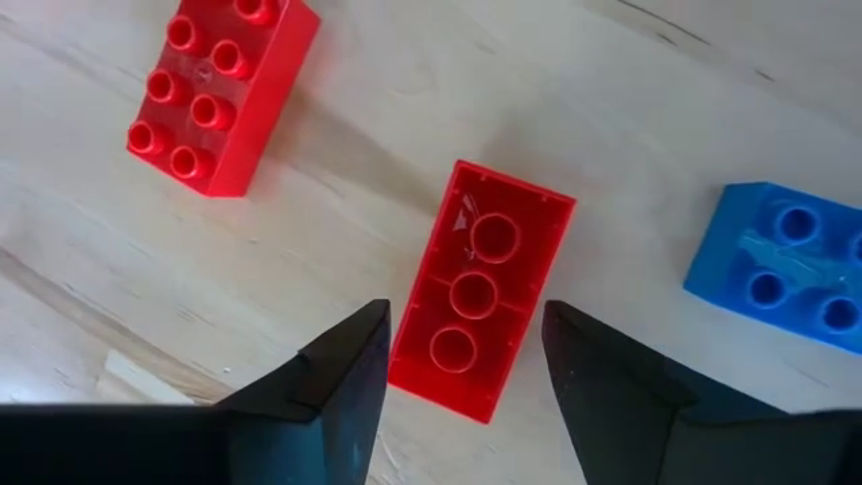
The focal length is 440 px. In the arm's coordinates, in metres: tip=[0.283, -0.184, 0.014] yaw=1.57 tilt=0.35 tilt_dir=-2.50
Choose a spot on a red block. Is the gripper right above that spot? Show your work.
Red block: pixel (504, 216)
Going straight down, the gripper lands at: (474, 322)
Error right in the picture ≈ 0.007 m
Error up in the picture ≈ 0.027 m
Picture right, in the arm's axes = (cos(yaw), sin(yaw)) = (cos(1.57), sin(1.57)) = (0.001, 1.000)
Picture up, in the arm's axes = (-sin(yaw), cos(yaw)) = (-1.000, 0.001)
Move = error right · picture right + error up · picture up = 0.007 · (0.001, 1.000) + 0.027 · (-1.000, 0.001) = (-0.027, 0.007) m
Target = tip + move = (0.283, -0.184) + (-0.027, 0.007) = (0.256, -0.177) m
Distance to move = √((-0.027)² + 0.007²) = 0.028 m
Lined up (within 0.02 m)? 0.028 ≥ 0.02, so no
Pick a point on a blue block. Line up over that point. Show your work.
Blue block: pixel (776, 267)
Going straight down, the gripper lands at: (474, 322)
Error right in the picture ≈ 0.070 m
Error up in the picture ≈ 0.014 m
Picture right, in the arm's axes = (cos(yaw), sin(yaw)) = (cos(1.57), sin(1.57)) = (0.001, 1.000)
Picture up, in the arm's axes = (-sin(yaw), cos(yaw)) = (-1.000, 0.001)
Move = error right · picture right + error up · picture up = 0.070 · (0.001, 1.000) + 0.014 · (-1.000, 0.001) = (-0.014, 0.070) m
Target = tip + move = (0.283, -0.184) + (-0.014, 0.070) = (0.269, -0.114) m
Distance to move = √((-0.014)² + 0.070²) = 0.071 m
Lined up already (within 0.02 m)? 0.071 ≥ 0.02, so no
